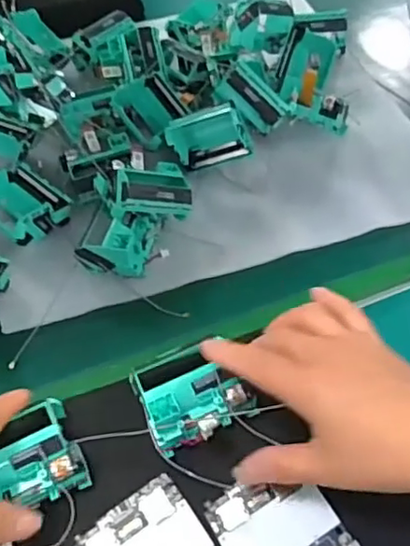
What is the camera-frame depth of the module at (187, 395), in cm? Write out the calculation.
Opposite edges: (151, 438), (251, 388)
Actual size parallel to the image plane ≈ 7.4 cm
Apparent size = √((251 - 151)² + (438 - 388)²) = 112 px
Focal length ≈ 580 px
Distance from the camera = focal length × actual size / apparent size = 580 × 7.4 / 112 = 38.3 cm
